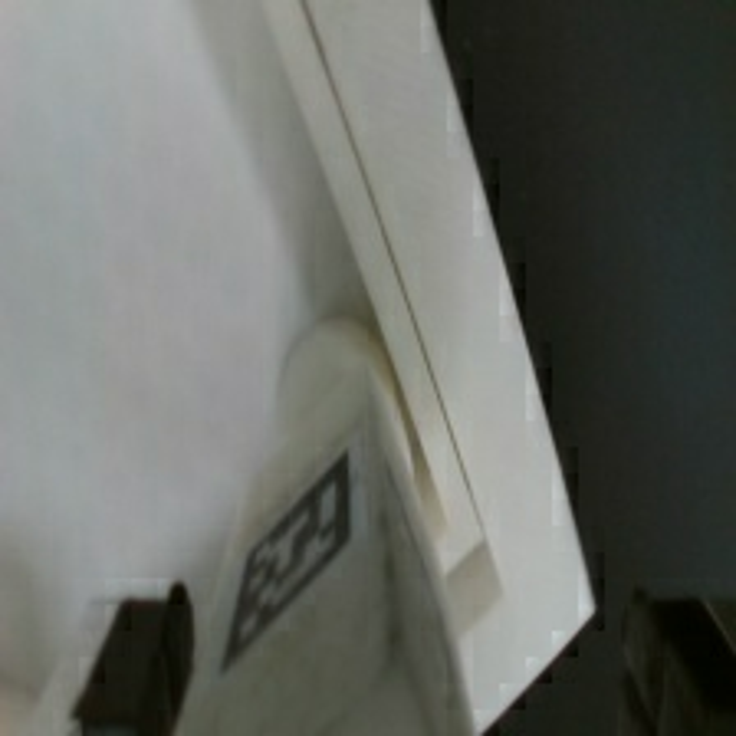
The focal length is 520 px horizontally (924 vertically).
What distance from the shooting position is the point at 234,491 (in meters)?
0.142

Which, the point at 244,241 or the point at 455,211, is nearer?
the point at 455,211

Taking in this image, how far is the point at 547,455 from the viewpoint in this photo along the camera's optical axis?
124 mm

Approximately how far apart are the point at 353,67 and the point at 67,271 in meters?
0.076

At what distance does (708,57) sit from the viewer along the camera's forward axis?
0.139 meters

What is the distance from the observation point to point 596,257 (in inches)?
5.76

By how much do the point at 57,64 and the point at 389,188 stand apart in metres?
0.076

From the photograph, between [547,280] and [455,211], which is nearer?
[455,211]

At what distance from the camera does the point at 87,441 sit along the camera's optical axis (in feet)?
0.440

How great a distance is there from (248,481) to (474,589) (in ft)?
0.206

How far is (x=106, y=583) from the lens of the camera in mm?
143

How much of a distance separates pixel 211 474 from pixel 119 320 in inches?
1.26

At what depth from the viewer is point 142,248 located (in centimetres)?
12.6

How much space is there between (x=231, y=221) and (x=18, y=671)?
0.095 m

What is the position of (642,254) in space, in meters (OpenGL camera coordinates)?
(0.077, 0.017, -0.148)

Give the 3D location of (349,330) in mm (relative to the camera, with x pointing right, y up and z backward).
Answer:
(-6, 5, -133)

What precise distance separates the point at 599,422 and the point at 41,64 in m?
0.156

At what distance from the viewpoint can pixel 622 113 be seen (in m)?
0.139

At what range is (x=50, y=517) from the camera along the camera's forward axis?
13.7 centimetres

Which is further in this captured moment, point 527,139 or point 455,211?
point 527,139

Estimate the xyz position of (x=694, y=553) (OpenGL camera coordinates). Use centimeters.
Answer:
(10.7, -3.6, -17.4)
